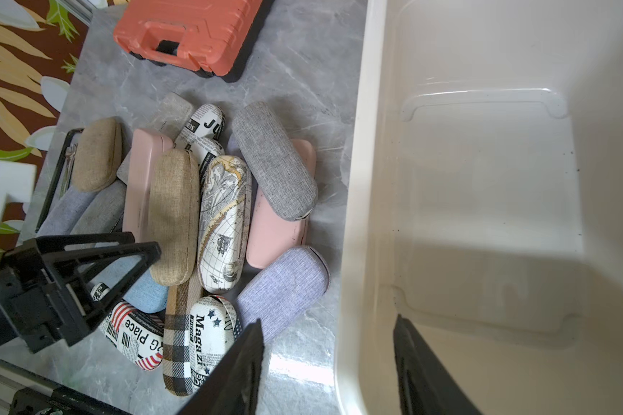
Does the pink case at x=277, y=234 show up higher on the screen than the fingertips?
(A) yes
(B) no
(A)
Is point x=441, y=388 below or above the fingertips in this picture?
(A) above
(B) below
(B)
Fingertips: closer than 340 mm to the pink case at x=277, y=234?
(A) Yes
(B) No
(A)
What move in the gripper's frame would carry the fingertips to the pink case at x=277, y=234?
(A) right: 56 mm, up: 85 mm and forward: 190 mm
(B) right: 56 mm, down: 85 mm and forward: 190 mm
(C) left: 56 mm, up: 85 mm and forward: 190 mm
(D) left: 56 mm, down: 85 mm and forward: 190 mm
(D)
